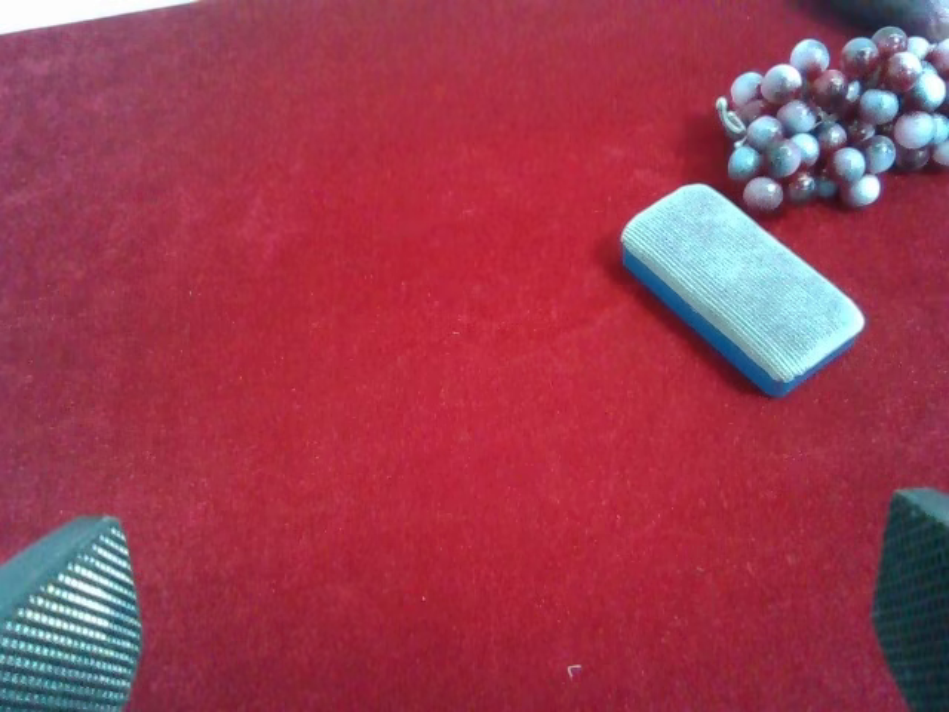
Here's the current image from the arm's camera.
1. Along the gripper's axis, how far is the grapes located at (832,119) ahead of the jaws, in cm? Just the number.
36.6
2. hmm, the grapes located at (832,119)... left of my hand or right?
right
